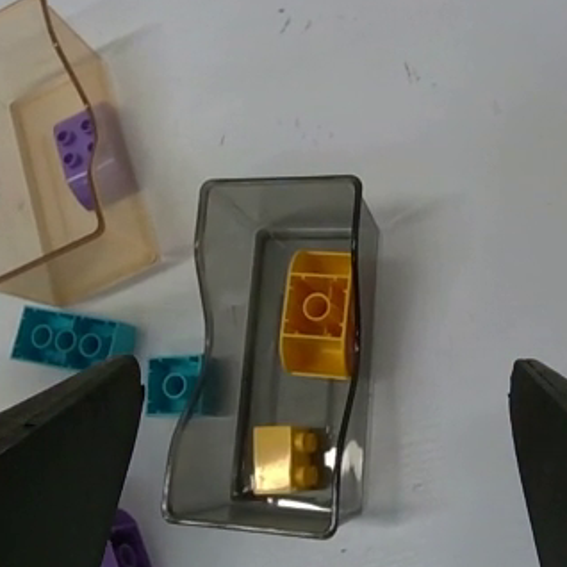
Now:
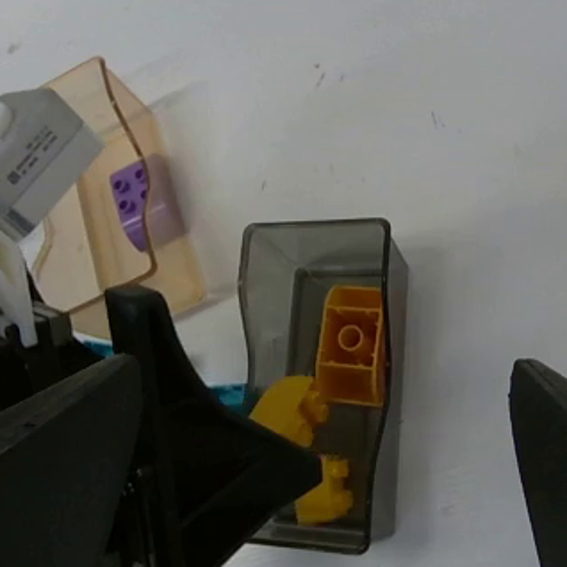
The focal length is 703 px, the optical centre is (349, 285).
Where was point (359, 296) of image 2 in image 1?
[326, 262]
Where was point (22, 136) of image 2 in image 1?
moved
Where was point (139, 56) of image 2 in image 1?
out of view
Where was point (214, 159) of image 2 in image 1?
[169, 110]
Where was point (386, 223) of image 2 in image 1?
[356, 181]
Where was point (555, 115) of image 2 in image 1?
[538, 67]
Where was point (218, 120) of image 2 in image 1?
[173, 67]
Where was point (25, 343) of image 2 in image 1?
moved
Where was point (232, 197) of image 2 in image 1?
[188, 151]
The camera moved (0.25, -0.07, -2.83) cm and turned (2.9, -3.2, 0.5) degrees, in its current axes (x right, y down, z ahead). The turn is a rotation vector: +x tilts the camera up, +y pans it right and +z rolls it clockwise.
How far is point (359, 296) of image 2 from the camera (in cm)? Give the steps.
In image 1: (326, 262)
Lens distortion: small
With the camera's turn undone = (326, 262) rotated by (-2.9, 3.2, -0.5) degrees = (365, 298)
Shift in x = 365 - 359 = 6 px, too small to triangulate
Depth: about 36.8 cm
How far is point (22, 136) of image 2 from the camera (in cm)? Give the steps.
In image 1: it moved, so can't triangulate
Depth: about 20.1 cm
